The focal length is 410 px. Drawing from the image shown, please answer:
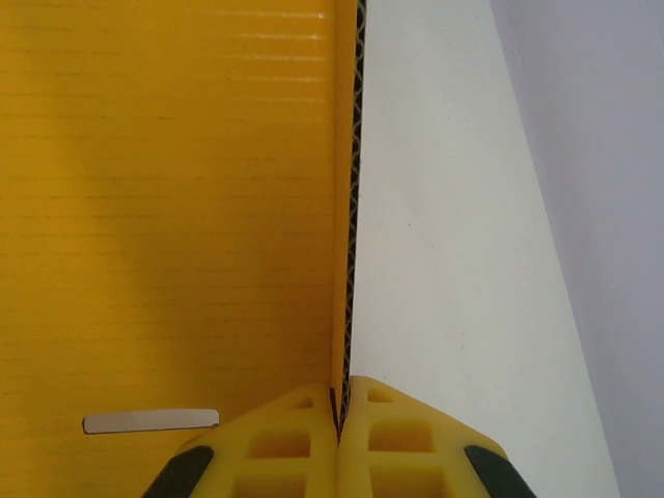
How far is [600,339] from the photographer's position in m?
0.428

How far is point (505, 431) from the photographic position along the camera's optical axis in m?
0.309

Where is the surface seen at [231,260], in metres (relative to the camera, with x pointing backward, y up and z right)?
(-0.119, -0.004, -0.030)

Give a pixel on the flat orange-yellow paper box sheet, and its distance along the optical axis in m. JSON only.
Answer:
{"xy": [166, 208], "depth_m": 0.113}

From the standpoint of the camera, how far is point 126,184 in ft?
0.361

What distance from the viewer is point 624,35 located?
34.0 cm

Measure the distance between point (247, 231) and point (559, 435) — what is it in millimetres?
386

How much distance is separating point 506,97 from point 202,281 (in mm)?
379

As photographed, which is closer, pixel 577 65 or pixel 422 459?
pixel 422 459

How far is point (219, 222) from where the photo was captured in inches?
4.55

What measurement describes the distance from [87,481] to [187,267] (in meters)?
0.081

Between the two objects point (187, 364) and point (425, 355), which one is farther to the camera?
point (425, 355)

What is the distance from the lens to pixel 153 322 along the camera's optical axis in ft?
0.398

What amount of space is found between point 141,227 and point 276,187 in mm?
40

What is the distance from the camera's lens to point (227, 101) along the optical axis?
10.7 cm

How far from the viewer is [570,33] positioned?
0.366 m

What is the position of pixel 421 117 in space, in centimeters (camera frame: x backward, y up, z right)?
(-28.9, 9.4, 6.3)

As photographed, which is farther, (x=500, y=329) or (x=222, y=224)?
(x=500, y=329)
